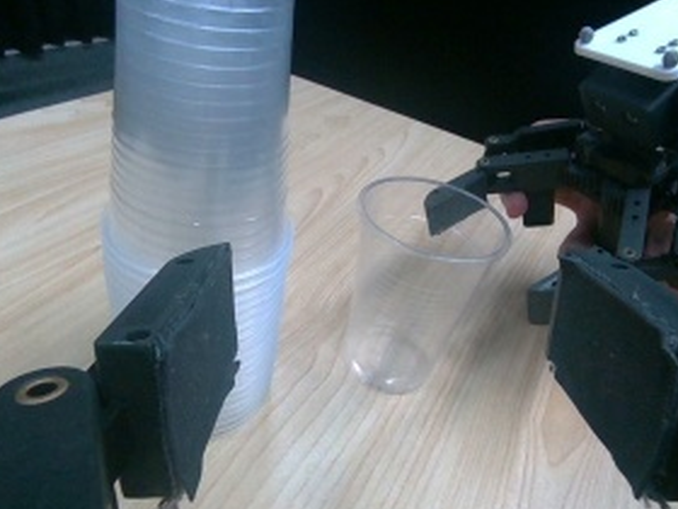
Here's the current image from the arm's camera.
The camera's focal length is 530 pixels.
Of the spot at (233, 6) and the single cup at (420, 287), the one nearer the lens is the spot at (233, 6).
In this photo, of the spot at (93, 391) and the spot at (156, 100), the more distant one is the spot at (156, 100).
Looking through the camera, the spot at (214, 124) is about 6.2 inches away.
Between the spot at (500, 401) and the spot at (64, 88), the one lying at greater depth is the spot at (64, 88).
